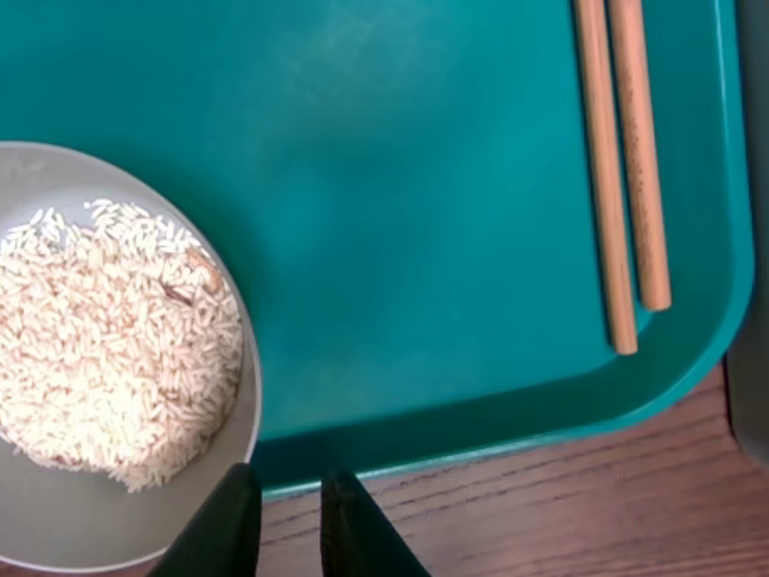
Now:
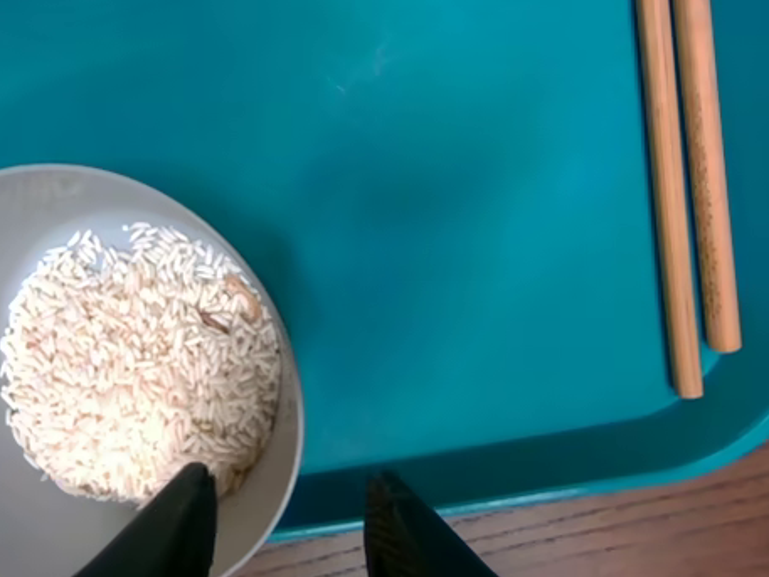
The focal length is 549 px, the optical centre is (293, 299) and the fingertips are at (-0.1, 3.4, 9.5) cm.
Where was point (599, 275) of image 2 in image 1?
[542, 241]
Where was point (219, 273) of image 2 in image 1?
[181, 247]
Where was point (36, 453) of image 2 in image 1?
[7, 427]
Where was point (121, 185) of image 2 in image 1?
[82, 162]
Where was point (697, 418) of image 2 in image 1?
[633, 371]
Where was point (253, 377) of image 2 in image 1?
[216, 347]
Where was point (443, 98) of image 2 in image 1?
[397, 77]
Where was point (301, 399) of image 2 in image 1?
[259, 367]
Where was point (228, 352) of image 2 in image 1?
[191, 323]
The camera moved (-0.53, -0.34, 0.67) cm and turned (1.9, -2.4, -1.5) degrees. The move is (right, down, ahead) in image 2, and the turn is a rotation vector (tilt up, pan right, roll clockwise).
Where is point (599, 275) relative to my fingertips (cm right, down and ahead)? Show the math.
Match in image 1: (542, 241)
Lens distortion: small, but the parallax is too slight for a reliable depth
Depth ≈ 16.1 cm
Right of the camera = (x - centre x) * depth / focal length = (599 - 293) * 16.1 / 549 = 9.0 cm
Down from the camera = (y - centre y) * depth / focal length = (275 - 299) * 16.1 / 549 = -0.7 cm
From the fingertips = (right, down, depth) - fingertips = (9.0, -0.7, 16.1) - (-0.1, 3.4, 9.5) = (9.1, -4.1, 6.6) cm
Would the fingertips close on that exact spot? no
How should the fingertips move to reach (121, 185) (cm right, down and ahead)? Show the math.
Match in image 1: (82, 162)
Lens distortion: small, but the parallax is too slight for a reliable depth
Depth ≈ 14.2 cm
Right of the camera = (x - centre x) * depth / focal length = (121 - 293) * 14.2 / 549 = -4.4 cm
Down from the camera = (y - centre y) * depth / focal length = (185 - 299) * 14.2 / 549 = -2.9 cm
From the fingertips = (right, down, depth) - fingertips = (-4.4, -2.9, 14.2) - (-0.1, 3.4, 9.5) = (-4.3, -6.3, 4.7) cm
Would the fingertips close on that exact spot? no
